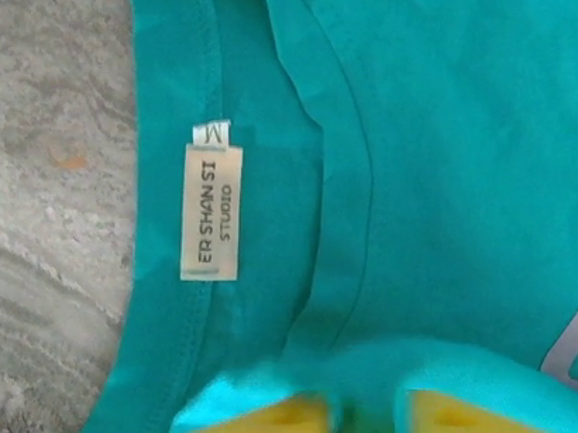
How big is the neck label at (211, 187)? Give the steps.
True span ≈ 4.6 cm
Edges: (208, 280), (214, 122)
Span in pixels = √((214 − 208)² + (280 − 122)²) = 158 px
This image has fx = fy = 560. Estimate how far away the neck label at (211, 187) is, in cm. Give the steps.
Depth = focal length × true span / span in pixels = 560 × 4.6 / 158 = 16.3 cm
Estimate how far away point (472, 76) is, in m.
0.175
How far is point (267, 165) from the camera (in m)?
0.164
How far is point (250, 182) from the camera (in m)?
0.163
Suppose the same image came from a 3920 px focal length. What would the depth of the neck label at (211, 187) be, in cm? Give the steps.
Depth = focal length × true span / span in pixels = 3920 × 4.6 / 158 = 114.1 cm
